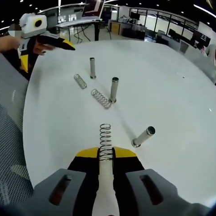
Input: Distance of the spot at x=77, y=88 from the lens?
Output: 8.7 inches.
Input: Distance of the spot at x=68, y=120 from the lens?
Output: 6.6 inches.
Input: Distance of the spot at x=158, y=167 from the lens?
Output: 4.8 inches.
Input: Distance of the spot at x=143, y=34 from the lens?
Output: 134.3 inches.
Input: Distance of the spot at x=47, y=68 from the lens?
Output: 11.2 inches.
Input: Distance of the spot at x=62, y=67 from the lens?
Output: 11.2 inches.
